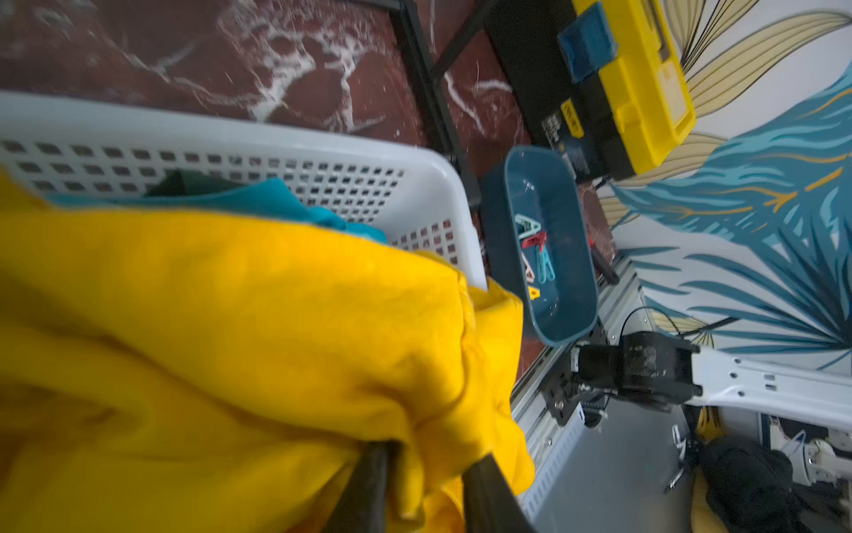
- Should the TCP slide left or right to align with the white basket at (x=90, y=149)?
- I'm going with left.
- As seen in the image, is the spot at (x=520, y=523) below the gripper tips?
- Yes.
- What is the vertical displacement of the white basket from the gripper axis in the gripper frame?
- Estimate: 0.070 m up.
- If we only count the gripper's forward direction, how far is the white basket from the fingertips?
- Approximately 0.088 m.
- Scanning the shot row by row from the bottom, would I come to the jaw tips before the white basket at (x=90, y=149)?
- Yes.
